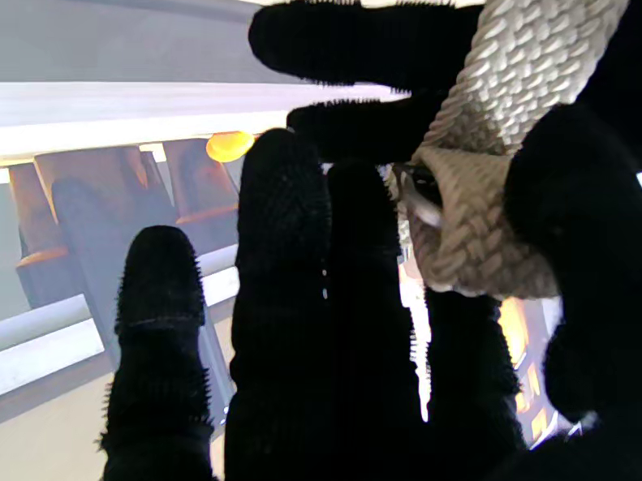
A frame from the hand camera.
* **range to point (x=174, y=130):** 15.7 inches
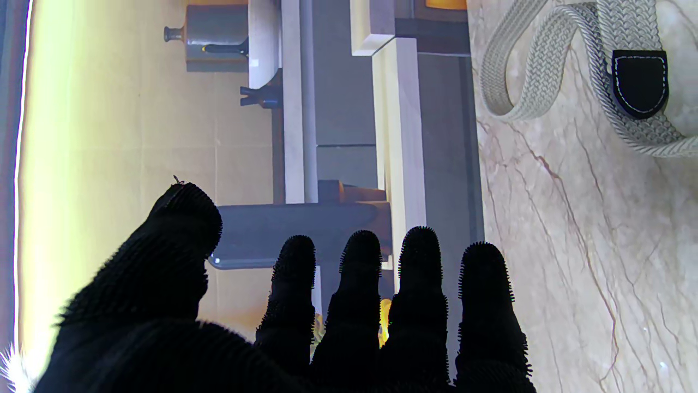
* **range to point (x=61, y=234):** 15.2 inches
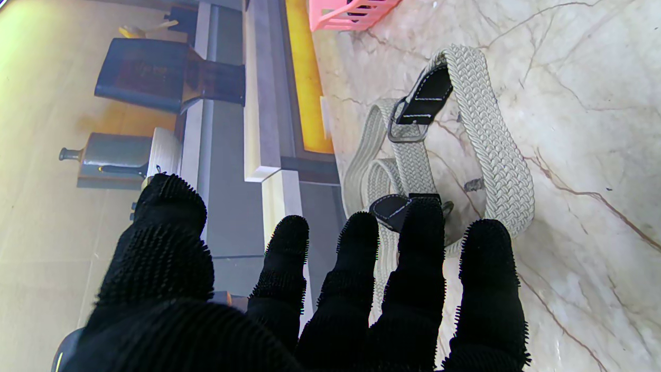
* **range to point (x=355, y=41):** 18.0 inches
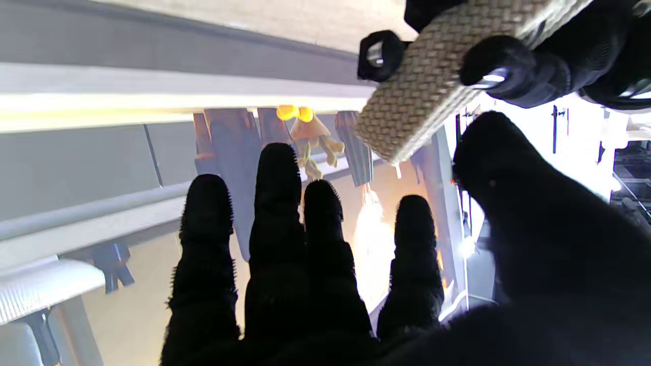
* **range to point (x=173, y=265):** 14.4 inches
